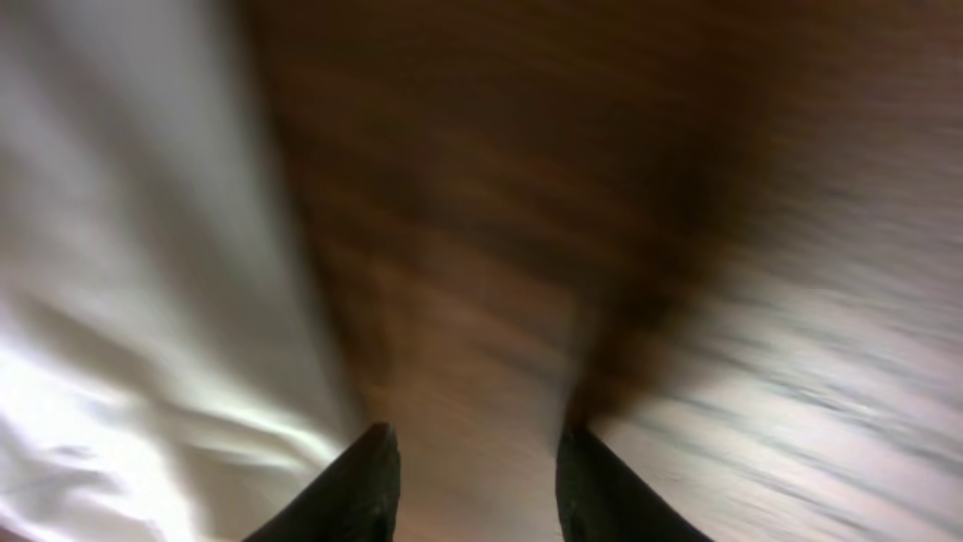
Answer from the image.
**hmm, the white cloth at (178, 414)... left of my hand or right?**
left

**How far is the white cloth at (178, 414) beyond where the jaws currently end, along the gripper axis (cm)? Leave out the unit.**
3.7

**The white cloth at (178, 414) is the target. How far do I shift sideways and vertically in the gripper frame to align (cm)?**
left by 8.6; down by 2.5

